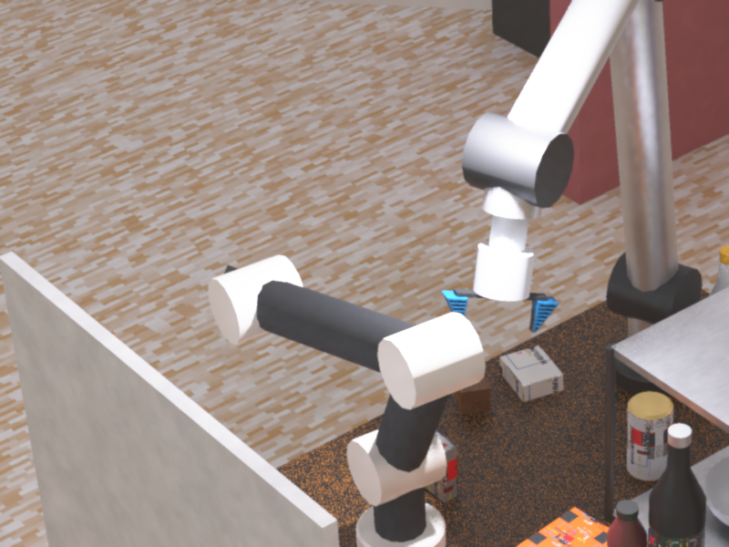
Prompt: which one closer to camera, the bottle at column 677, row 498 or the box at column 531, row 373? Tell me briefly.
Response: the bottle

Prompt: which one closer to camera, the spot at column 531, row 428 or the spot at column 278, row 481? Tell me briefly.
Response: the spot at column 278, row 481

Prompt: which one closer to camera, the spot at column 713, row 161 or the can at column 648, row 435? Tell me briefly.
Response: the can at column 648, row 435

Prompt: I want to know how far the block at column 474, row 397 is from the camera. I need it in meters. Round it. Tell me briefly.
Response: Maybe 3.4 meters.

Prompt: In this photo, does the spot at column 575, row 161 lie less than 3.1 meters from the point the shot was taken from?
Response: No

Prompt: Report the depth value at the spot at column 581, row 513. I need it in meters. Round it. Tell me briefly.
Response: Estimated at 3.1 meters.

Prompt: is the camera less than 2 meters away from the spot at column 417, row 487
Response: No

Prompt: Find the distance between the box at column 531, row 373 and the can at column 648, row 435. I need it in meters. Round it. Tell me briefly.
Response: About 0.3 meters.

